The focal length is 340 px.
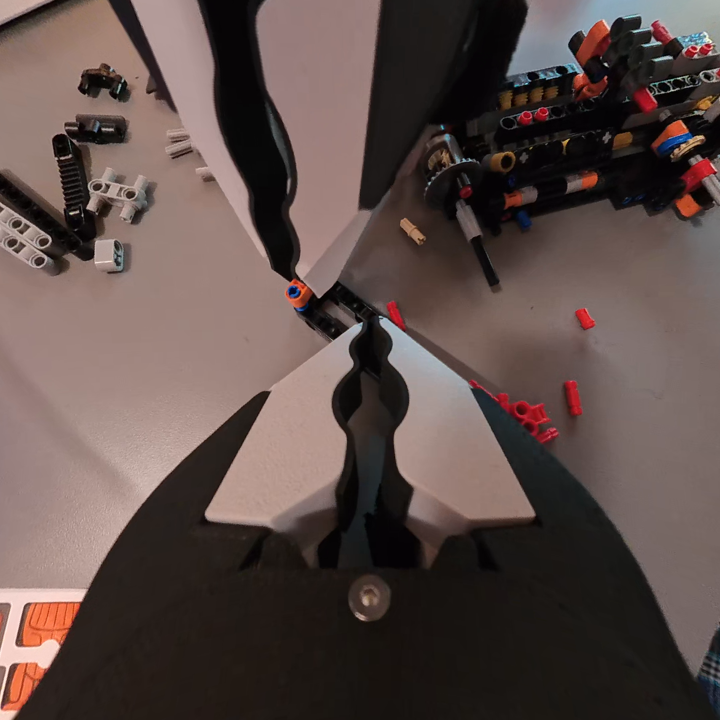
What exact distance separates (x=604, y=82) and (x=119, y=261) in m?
0.247

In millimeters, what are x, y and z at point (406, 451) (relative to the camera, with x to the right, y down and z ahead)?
(11, 21, 76)

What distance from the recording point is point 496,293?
0.165m

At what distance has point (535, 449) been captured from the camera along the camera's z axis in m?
0.075

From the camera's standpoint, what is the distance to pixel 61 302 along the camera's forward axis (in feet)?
0.526

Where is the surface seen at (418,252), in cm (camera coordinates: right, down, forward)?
(3.0, -5.4, 17.0)

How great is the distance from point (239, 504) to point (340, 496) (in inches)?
0.77

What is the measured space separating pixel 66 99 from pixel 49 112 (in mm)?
11

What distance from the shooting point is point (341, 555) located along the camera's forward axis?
137 mm

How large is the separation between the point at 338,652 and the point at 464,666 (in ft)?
0.053

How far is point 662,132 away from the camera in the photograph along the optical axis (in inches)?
6.63

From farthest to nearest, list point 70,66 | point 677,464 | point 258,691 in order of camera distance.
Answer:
point 70,66 → point 677,464 → point 258,691

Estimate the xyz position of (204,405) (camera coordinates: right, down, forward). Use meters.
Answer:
(-0.067, 0.019, 0.150)

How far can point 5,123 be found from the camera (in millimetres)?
183

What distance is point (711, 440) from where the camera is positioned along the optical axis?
0.149 metres

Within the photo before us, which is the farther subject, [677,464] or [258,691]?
[677,464]

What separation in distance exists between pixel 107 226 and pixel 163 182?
0.114 ft

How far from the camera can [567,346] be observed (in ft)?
0.521

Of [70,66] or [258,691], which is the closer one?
[258,691]

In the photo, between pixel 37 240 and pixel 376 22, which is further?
pixel 37 240

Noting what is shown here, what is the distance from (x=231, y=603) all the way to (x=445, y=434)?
5.3cm

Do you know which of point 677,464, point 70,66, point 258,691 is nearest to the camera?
point 258,691

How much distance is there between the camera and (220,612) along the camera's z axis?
0.159 ft
